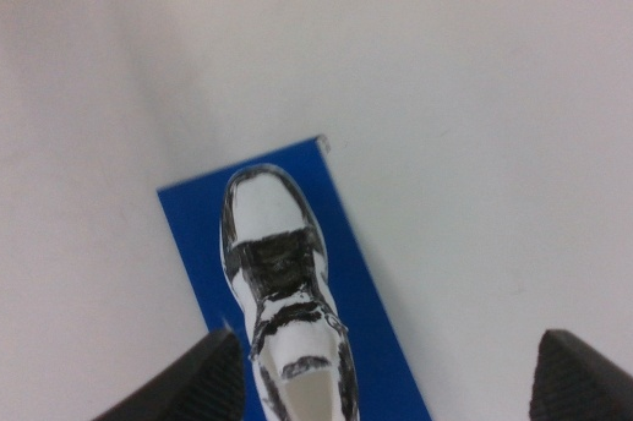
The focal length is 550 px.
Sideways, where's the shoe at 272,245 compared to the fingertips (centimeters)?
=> left 4.8 cm
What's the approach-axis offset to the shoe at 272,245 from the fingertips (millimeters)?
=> 141 mm
